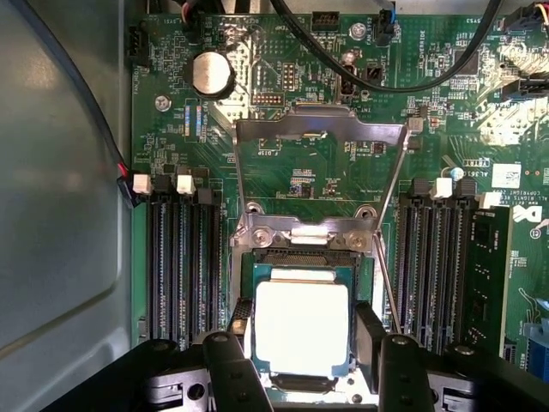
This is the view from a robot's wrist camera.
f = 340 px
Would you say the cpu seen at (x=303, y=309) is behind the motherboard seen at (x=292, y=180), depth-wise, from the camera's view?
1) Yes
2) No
2
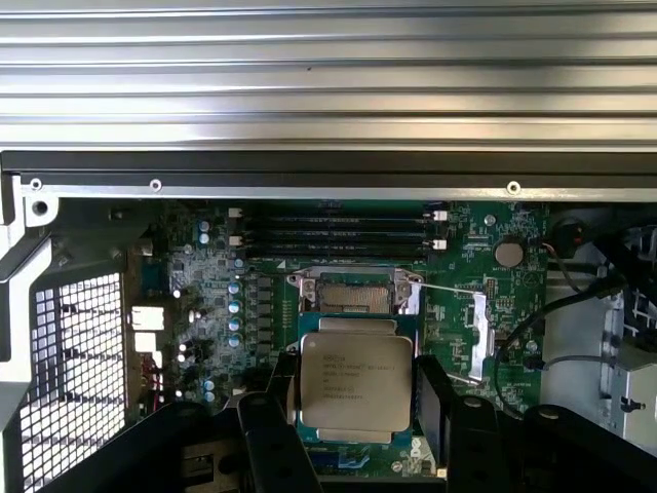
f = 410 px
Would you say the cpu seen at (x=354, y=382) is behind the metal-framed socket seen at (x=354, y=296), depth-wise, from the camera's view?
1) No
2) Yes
1
